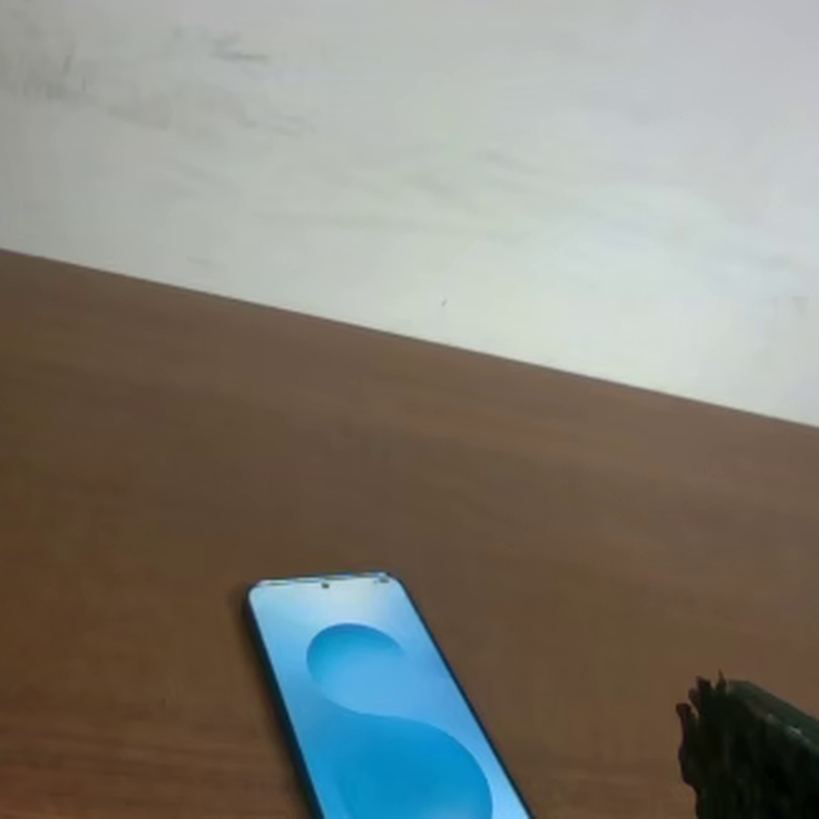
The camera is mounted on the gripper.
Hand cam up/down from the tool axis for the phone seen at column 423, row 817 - Down.
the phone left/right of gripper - Right.
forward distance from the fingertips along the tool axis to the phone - 0.118 m.
